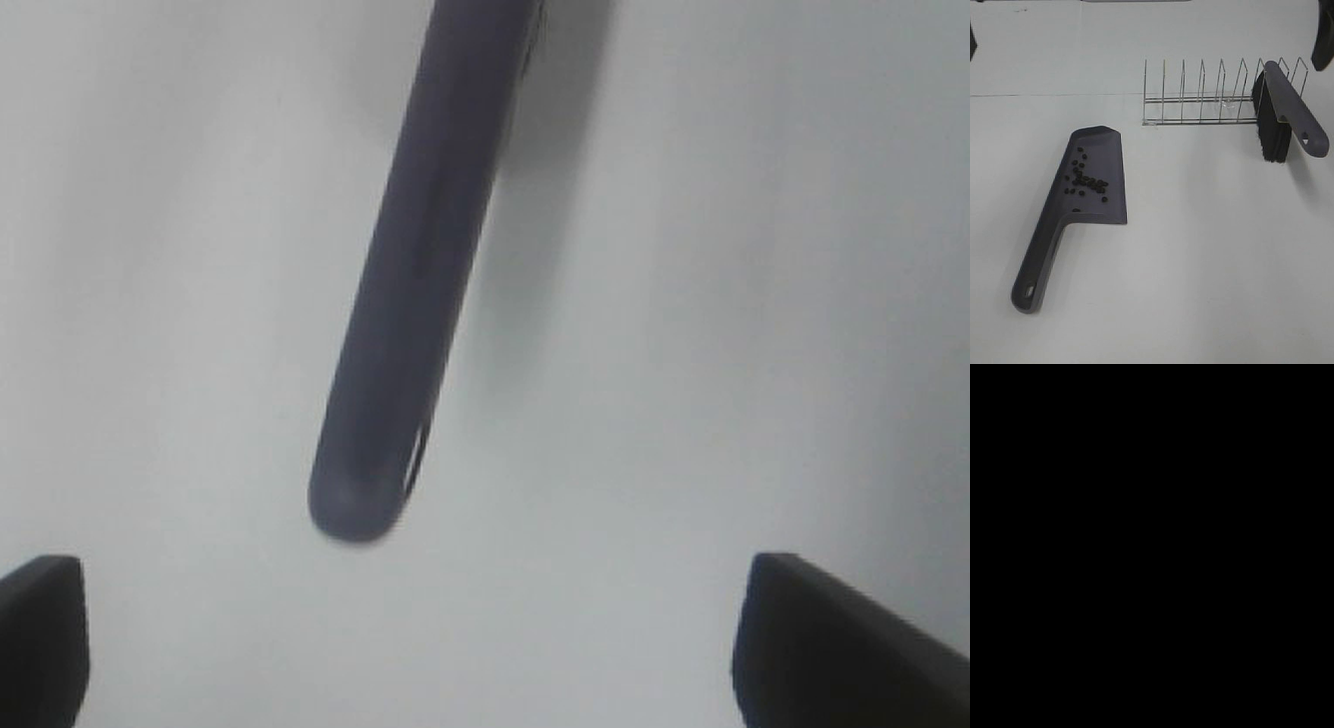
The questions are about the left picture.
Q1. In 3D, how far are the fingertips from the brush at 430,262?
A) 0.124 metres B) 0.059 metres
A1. A

